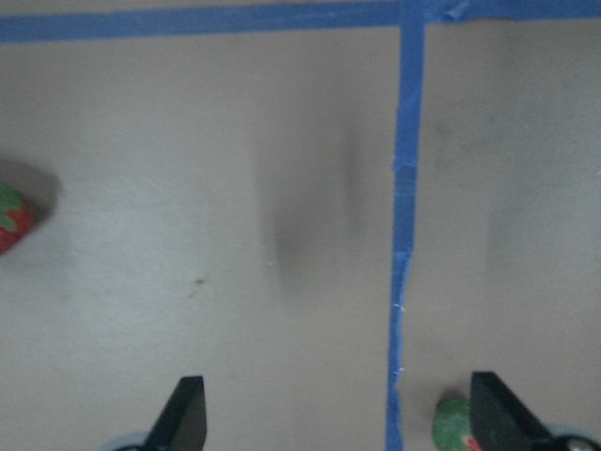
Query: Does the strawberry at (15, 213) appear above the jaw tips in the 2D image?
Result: yes
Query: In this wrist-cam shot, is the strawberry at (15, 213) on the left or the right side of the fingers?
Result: left
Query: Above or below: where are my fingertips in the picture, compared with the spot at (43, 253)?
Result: below
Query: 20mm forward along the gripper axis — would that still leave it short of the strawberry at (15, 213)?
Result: no
